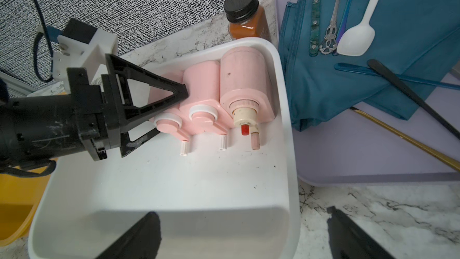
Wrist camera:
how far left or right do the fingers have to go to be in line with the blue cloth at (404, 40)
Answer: 8 in right
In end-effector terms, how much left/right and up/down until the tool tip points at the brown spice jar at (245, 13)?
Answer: 0 in right; 4 in up
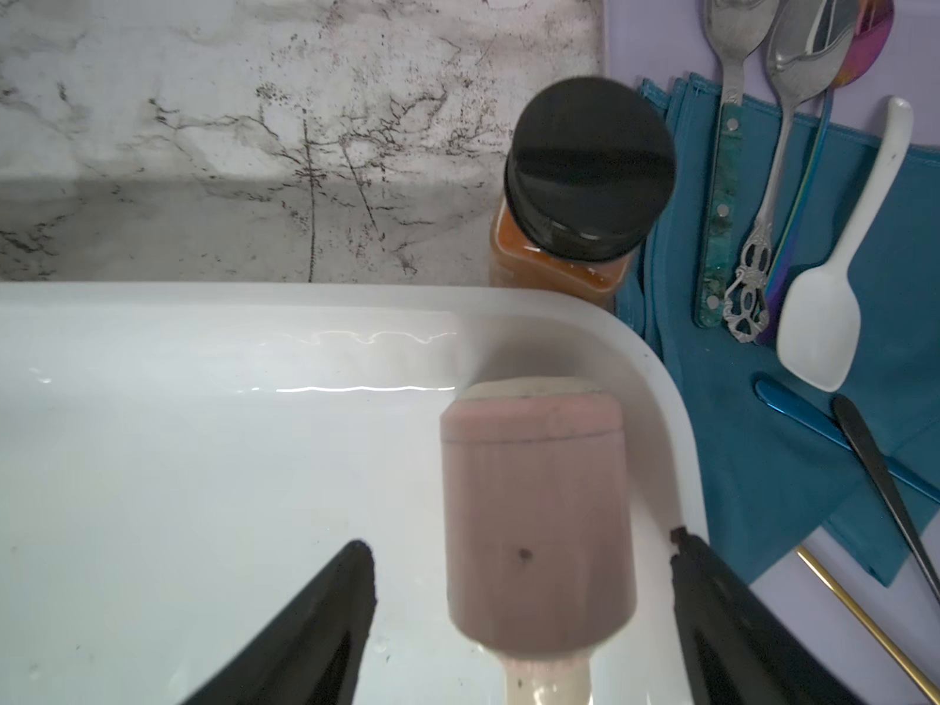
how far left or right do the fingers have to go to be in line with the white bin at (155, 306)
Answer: 4 in left
